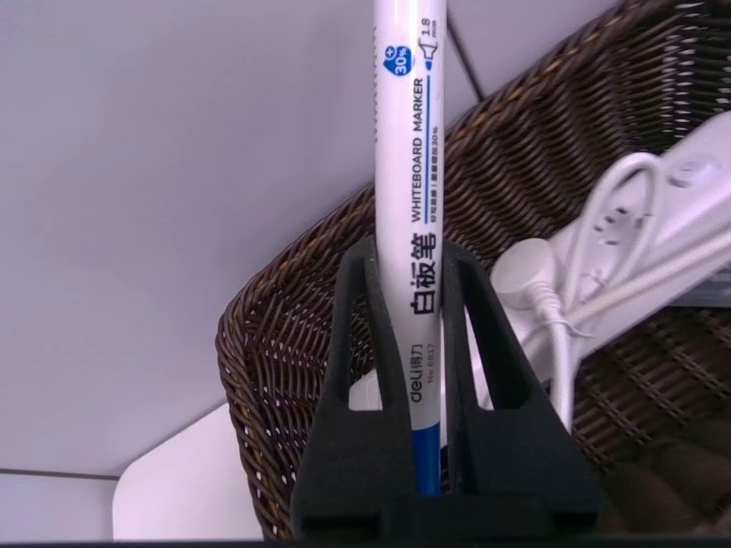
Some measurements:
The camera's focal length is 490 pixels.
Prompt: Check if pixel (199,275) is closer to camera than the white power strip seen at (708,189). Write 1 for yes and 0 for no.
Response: 0

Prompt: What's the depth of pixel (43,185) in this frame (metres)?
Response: 0.196 m.

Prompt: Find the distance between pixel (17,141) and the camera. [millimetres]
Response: Around 180 mm.

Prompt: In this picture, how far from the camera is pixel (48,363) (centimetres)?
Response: Close to 28.0 cm.

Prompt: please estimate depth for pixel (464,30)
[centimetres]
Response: About 20.6 cm.

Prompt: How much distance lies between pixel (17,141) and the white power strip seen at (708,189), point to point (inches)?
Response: Close to 10.6 in.

